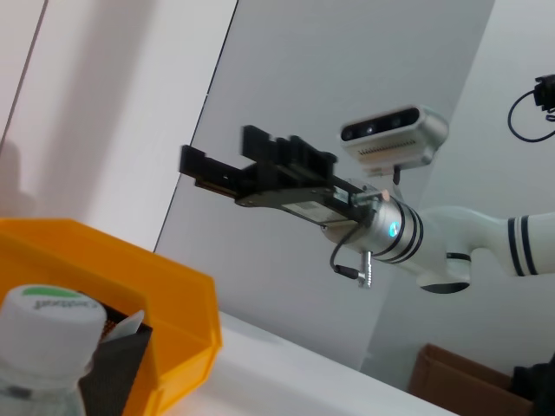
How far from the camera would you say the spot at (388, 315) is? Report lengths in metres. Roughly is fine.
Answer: about 2.76 m
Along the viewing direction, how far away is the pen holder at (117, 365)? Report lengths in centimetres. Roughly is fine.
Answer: about 35 cm
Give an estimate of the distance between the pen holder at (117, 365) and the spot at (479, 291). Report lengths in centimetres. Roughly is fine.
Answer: about 261 cm
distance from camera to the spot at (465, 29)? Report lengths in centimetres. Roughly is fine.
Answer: about 84 cm
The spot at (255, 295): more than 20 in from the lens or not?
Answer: yes
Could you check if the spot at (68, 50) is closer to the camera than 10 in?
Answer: no
